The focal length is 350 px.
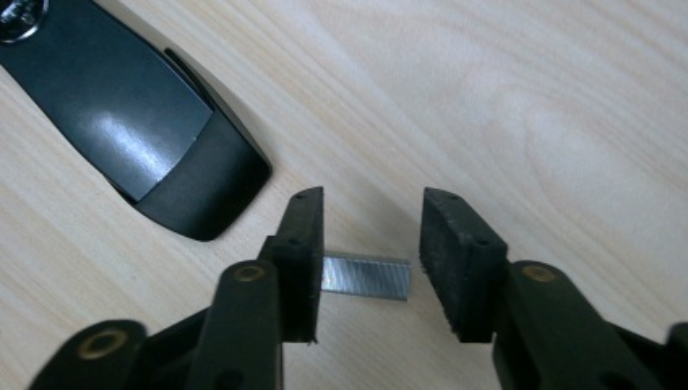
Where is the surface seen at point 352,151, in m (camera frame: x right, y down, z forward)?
(0.003, -0.016, 0.130)

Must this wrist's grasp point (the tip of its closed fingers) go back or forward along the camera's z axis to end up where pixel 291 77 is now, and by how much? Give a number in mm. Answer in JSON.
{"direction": "forward", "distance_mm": 21}

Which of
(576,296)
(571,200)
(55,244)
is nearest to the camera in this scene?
(576,296)

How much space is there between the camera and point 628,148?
0.393ft

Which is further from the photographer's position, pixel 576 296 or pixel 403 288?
pixel 403 288

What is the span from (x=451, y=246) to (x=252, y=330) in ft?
0.148

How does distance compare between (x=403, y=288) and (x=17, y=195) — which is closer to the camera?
(x=403, y=288)

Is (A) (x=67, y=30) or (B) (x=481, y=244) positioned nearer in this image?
(B) (x=481, y=244)

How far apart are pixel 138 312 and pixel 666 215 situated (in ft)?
0.645

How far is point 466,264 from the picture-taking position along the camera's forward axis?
7.1cm

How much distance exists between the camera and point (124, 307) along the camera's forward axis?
0.462ft

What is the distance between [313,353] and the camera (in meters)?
0.132

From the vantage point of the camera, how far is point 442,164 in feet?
0.416

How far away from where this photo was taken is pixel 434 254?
0.294 ft

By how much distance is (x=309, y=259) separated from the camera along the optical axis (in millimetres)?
73

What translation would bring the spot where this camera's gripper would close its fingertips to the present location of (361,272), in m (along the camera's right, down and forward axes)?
(-0.003, 0.021, 0.012)

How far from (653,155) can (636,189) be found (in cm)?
1.3

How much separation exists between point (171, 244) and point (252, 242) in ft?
0.110

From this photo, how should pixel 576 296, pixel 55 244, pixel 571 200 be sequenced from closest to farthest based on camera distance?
pixel 576 296 < pixel 571 200 < pixel 55 244

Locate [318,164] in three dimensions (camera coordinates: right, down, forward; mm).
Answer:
(-9, -11, 132)

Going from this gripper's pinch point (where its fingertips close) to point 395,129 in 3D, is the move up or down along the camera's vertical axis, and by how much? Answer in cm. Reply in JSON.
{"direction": "up", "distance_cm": 3.0}

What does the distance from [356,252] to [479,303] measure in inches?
2.45

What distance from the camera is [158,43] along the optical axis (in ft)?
0.456

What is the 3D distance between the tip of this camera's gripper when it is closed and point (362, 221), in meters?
0.018

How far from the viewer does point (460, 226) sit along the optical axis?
77 millimetres

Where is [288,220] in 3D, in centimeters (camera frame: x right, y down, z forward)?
(-1.3, 0.6, 8.4)
